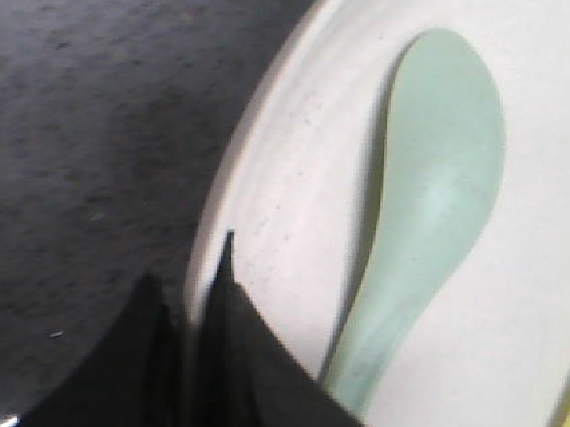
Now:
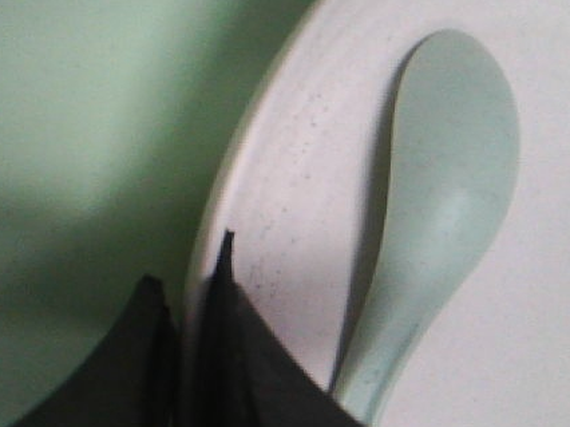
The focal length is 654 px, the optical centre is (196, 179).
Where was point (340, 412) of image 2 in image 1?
on the gripper
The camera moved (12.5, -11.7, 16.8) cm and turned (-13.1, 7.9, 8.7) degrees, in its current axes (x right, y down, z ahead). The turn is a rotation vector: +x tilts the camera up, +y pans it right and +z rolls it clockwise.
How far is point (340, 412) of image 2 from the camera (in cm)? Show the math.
In image 1: it moves with the camera, so can't triangulate
Depth ≈ 7.9 cm
